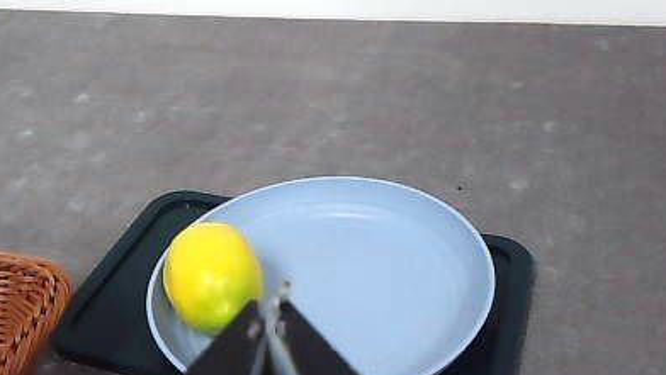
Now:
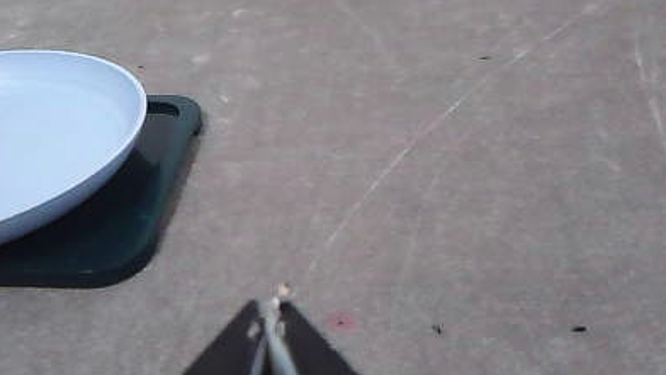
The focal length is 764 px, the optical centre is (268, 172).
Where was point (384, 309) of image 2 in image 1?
out of view
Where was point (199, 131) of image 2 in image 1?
[530, 282]
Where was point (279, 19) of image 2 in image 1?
[595, 140]
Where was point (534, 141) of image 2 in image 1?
out of view
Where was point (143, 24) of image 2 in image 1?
[455, 132]
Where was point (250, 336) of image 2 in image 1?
on the gripper
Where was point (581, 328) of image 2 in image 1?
out of view
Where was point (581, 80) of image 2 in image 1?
out of view
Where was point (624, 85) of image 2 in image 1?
out of view
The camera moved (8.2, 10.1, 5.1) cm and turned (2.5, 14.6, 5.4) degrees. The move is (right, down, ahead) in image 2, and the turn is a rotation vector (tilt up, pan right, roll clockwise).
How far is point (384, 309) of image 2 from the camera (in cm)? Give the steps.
Same point in image 1: out of view, so can't triangulate
Depth ≈ 30.8 cm
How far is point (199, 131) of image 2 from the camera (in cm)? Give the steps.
Same point in image 1: (530, 282)
Lens distortion: small
With the camera's turn undone = (530, 282) rotated by (-2.5, -14.6, -5.4) degrees = (337, 294)
Disparity in y = 294 - 131 = 163 px
Pixels from centre = 294 - 172 = 122 px
Depth = (focal length · move down - pixels from centre · move ahead) / disparity = (764 · 10.1 - 122 · 5.1) / 163 = (7716.4 - 622.2) / 163 = 7094.2 / 163 = 43.5 cm
